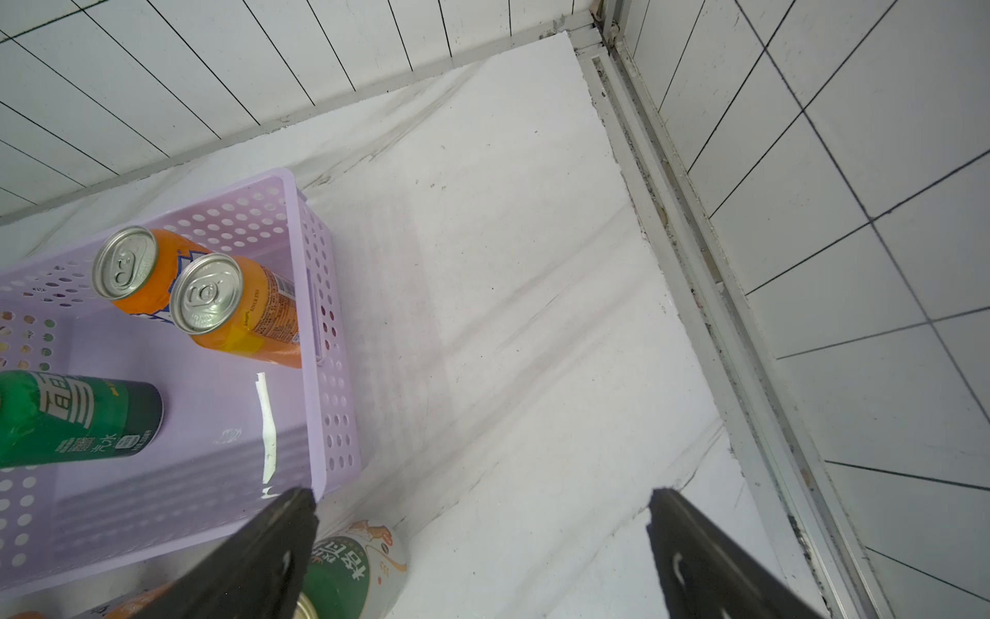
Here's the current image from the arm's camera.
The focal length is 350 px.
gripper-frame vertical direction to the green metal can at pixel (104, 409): Down.
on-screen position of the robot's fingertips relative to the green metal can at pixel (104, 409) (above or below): Below.
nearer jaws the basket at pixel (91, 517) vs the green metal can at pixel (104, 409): The green metal can.
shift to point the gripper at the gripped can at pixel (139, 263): Left 249 millimetres, up 5 millimetres.
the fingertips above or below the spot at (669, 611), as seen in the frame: Above.
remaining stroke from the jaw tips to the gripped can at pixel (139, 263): 172 millimetres.
